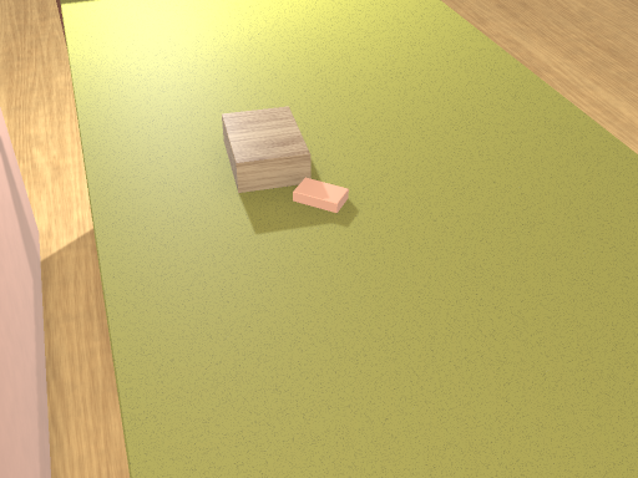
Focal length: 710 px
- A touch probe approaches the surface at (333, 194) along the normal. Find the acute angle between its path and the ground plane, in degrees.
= 89
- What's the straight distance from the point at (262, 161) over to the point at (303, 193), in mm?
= 74
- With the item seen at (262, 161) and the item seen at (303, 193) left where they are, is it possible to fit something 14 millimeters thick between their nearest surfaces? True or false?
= false
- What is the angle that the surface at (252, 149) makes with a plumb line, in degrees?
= 90
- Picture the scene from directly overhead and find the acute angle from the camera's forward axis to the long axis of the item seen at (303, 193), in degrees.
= 66
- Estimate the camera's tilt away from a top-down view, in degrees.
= 51
